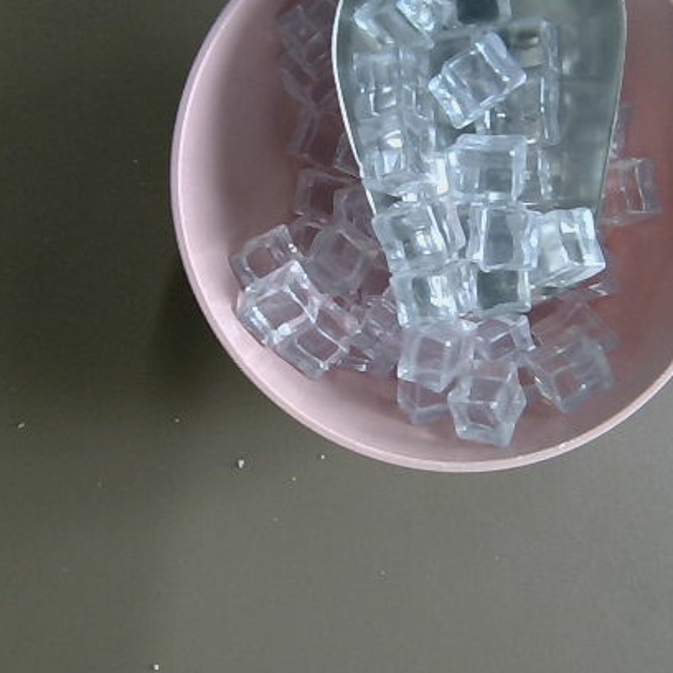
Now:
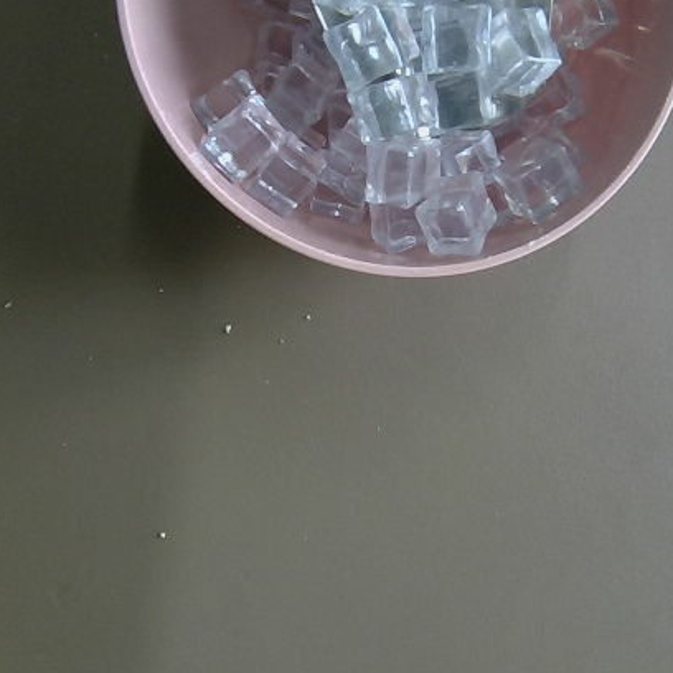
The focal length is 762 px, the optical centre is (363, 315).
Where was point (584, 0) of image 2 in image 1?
[628, 186]
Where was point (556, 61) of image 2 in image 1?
[600, 264]
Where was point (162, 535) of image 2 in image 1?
[155, 667]
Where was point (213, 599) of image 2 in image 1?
out of view
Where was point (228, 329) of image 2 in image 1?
[241, 463]
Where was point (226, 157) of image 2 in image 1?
[259, 317]
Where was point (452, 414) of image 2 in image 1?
[459, 563]
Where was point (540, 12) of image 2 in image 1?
[587, 212]
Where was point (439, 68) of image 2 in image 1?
[484, 261]
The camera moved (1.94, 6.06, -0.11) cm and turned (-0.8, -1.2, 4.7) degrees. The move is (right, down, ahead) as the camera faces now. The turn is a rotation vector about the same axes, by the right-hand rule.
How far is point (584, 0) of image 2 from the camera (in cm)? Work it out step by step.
Match in image 1: (628, 186)
Lens distortion: small
Corrected for the turn = (628, 186) rotated by (0.8, 1.2, -4.7) degrees = (635, 152)
Disparity in y = 152 - 0 = 152 px
Pixels from centre = 152 - 315 = -163 px
Depth = (focal length * move down - pixels from centre * move ahead) / disparity = (762 * 6.06 - (-163) * (-0.11)) / 152 = (4617.72 - 17.93) / 152 = 4599.79 / 152 = 30.3 cm
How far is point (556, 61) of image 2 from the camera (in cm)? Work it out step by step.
Match in image 1: (600, 264)
Lens distortion: small
Corrected for the turn = (600, 264) rotated by (0.8, 1.2, -4.7) degrees = (612, 233)
Disparity in y = 233 - 61 = 172 px
Pixels from centre = 233 - 315 = -82 px
Depth = (focal length * move down - pixels from centre * move ahead) / disparity = (762 * 6.06 - (-82) * (-0.11)) / 172 = (4617.72 - 9.02) / 172 = 4608.7 / 172 = 26.8 cm
